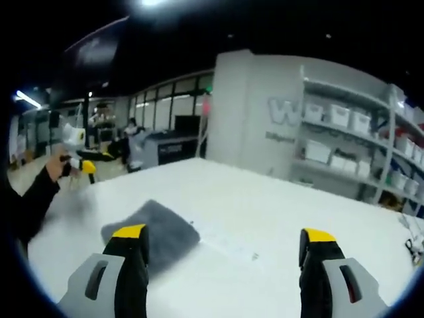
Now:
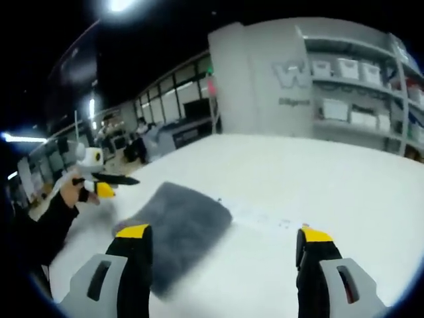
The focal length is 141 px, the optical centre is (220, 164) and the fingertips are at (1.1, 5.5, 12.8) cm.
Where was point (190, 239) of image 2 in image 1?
[167, 249]
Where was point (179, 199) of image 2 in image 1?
[162, 217]
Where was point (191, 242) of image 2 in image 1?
[167, 251]
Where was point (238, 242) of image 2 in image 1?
[202, 258]
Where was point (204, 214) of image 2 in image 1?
[178, 232]
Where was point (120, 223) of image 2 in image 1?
[107, 225]
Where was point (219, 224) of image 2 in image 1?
[189, 242]
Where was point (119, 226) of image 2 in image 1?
[106, 227]
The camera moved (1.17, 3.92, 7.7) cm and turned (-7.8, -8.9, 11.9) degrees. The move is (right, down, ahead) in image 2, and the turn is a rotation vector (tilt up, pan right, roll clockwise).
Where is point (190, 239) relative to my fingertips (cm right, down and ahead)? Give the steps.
Same point in image 1: (167, 249)
Lens distortion: too large to triangulate
Depth ≈ 20.2 cm
Right of the camera ≈ -4.8 cm
Down from the camera ≈ 12.1 cm
From the fingertips = (right, down, depth) − fingertips = (-4.8, 12.1, 20.2) − (1.1, 5.5, 12.8) = (-5.9, 6.6, 7.4) cm
Between the fingers? no
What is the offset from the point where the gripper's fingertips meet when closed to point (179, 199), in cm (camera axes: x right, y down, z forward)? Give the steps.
Same point in image 1: (162, 217)
Lens distortion: too large to triangulate
Depth ≈ 26.7 cm
Right of the camera ≈ -8.2 cm
Down from the camera ≈ 7.0 cm
From the fingertips = (right, down, depth) − fingertips = (-8.2, 7.0, 26.7) − (1.1, 5.5, 12.8) = (-9.3, 1.5, 13.9) cm
Between the fingers? no
